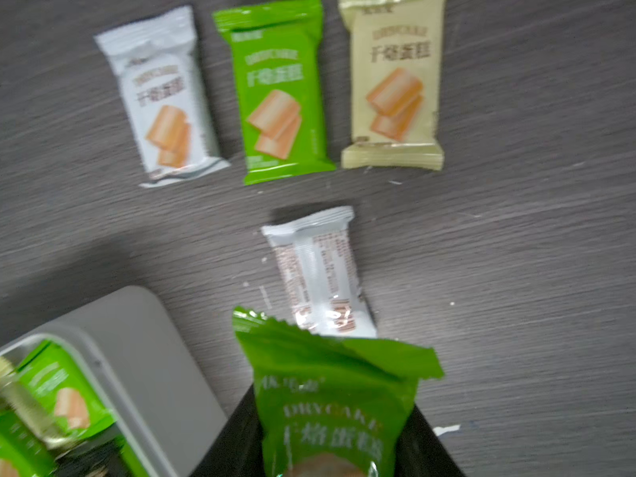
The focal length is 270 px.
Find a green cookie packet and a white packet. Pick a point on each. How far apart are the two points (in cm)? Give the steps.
Green cookie packet: at (50, 375), depth ≈ 17.9 cm
White packet: at (148, 48), depth ≈ 15.3 cm
Gap in the image plane ≈ 20.5 cm
Depth gap = 17.9 - 15.3 = 2.6 cm
Total distance = √(gap in the image plane² + depth gap²) = √(20.5² + 2.6²) = 20.7 cm
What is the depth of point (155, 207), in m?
0.181
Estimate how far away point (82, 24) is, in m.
0.164
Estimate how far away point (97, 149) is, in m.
0.178
